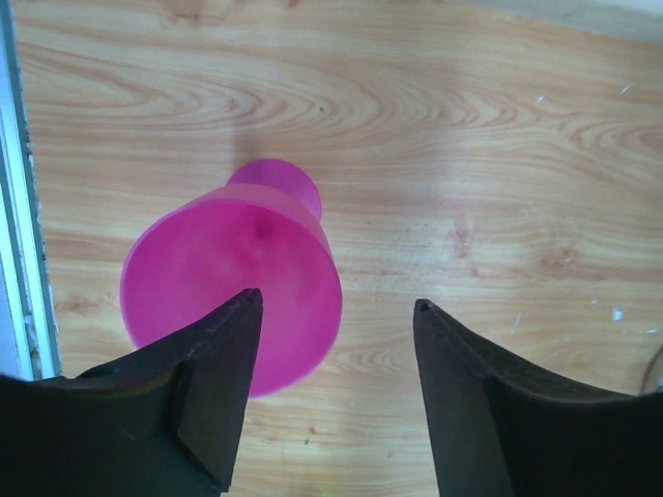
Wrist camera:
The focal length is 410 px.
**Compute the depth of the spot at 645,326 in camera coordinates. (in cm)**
36.5

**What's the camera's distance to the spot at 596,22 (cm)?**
26.4

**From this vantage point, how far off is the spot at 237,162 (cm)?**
29.5

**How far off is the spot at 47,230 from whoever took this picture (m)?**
0.303

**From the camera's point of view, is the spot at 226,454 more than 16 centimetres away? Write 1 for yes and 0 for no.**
0

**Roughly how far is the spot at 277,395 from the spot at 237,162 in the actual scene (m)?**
0.207

